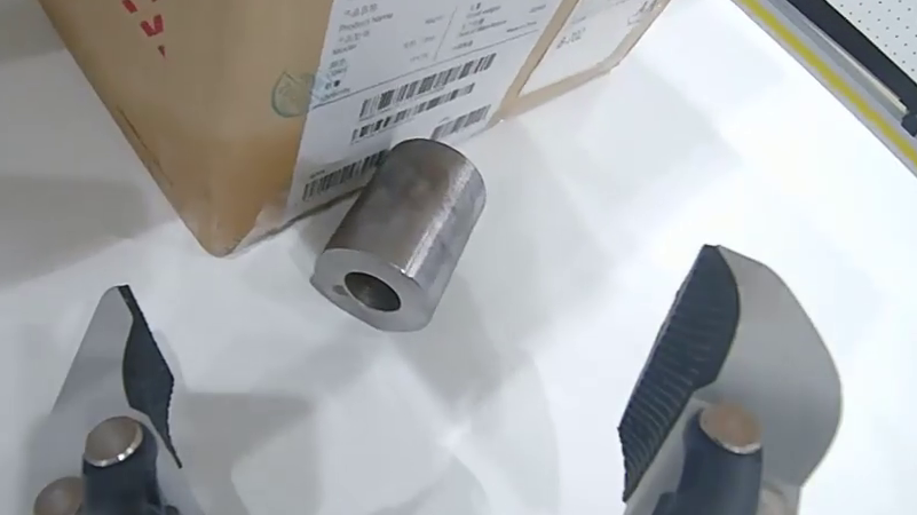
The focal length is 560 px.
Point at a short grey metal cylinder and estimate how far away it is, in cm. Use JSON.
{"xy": [387, 267], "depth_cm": 15.8}
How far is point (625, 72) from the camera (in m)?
0.296
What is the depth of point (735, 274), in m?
0.088
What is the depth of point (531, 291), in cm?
20.9
